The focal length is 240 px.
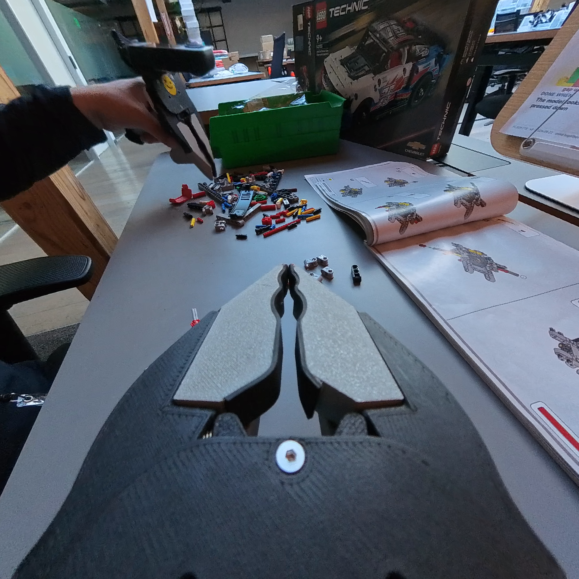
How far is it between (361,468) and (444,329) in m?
0.19

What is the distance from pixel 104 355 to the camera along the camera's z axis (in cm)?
22.2

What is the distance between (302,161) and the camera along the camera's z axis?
55.6 centimetres

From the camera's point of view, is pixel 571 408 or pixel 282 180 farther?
pixel 282 180

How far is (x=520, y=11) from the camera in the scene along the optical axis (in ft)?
9.80

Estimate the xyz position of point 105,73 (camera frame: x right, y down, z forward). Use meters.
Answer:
(-3.628, -4.259, 4.795)

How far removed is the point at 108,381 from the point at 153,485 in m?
0.20

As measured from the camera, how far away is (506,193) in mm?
297

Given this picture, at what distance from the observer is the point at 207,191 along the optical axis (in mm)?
461

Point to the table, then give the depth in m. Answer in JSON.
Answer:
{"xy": [188, 282], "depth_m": 0.287}

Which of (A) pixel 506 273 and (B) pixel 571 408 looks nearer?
(B) pixel 571 408

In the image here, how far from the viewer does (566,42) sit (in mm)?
289

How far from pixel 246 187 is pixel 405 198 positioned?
285 millimetres

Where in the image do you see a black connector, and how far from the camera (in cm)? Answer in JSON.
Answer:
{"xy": [356, 274], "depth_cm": 25.9}

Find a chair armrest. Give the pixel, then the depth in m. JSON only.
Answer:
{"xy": [40, 275], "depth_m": 0.347}

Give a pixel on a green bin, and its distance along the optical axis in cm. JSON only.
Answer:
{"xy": [275, 128], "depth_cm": 51.6}

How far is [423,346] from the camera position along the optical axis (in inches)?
7.90

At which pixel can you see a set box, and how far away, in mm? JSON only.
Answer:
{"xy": [391, 72], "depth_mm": 477}

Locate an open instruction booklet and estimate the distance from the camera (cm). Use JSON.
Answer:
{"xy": [438, 219], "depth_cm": 28.8}

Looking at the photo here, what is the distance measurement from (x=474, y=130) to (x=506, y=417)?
3.24 meters

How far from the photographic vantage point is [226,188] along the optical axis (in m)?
0.47

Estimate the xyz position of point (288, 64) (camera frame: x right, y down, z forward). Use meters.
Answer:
(-0.019, -3.980, 4.295)

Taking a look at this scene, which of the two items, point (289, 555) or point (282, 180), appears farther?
point (282, 180)
